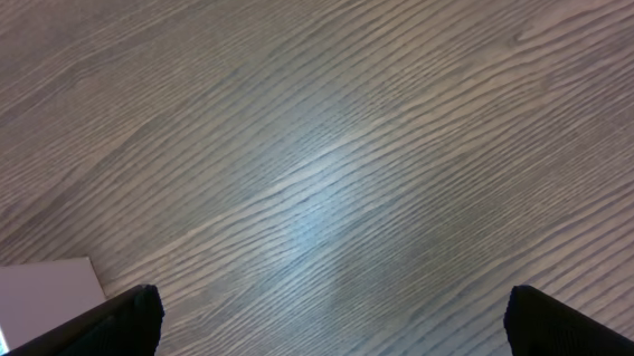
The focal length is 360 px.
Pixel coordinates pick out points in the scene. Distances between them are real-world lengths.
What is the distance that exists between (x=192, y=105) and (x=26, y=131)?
0.181 metres

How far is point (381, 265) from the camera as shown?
326mm

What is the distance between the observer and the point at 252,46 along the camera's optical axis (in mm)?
369

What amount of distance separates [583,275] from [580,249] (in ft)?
0.072

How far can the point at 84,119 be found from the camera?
37.9cm

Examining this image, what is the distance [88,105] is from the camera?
38.0cm

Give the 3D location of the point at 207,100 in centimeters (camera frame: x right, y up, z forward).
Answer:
(-11.0, 7.8, 36.6)

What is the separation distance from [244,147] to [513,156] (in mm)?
253

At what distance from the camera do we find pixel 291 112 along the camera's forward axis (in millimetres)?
355

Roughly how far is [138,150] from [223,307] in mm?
177

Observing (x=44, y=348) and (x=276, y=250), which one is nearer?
(x=44, y=348)

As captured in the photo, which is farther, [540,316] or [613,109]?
[613,109]

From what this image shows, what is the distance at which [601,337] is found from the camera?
2.48 inches

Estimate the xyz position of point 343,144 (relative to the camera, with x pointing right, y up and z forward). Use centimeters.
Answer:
(2.6, 3.2, 34.5)

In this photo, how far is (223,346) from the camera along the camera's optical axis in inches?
13.07

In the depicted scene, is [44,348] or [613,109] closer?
[44,348]

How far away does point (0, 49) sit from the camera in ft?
1.315

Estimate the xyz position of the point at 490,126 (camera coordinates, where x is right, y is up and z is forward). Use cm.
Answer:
(16.2, 4.8, 33.2)

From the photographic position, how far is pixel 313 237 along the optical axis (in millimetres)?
336

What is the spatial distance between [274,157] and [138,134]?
143mm

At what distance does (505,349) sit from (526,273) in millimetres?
67
